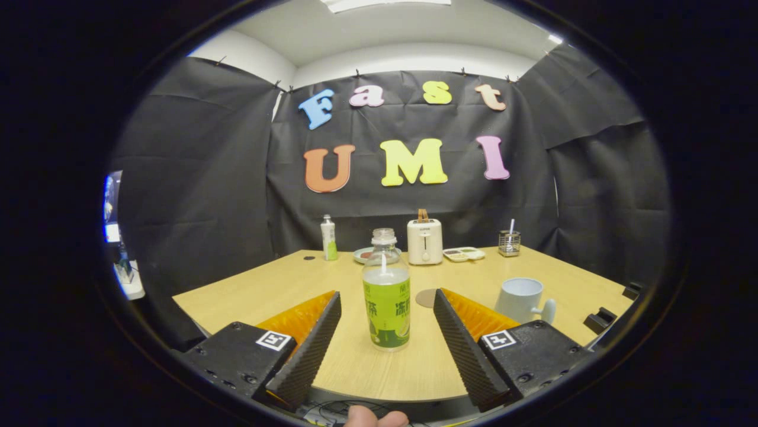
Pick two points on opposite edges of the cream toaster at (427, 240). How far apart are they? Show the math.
Physical span: about 12.1 cm
Endpoints: (408, 242), (442, 240)
Span in the image = sqrt((442 - 408)^2 + (242 - 240)^2) = 34 px
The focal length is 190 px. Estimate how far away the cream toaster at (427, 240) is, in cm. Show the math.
Distance = focal length * physical span / span in the image = 190 * 12.1 / 34 = 67.6 cm
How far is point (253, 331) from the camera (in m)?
0.062
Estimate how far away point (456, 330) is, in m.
0.090
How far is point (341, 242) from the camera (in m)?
0.968
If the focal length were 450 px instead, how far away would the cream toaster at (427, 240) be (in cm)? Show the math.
Distance = focal length * physical span / span in the image = 450 * 12.1 / 34 = 160.1 cm
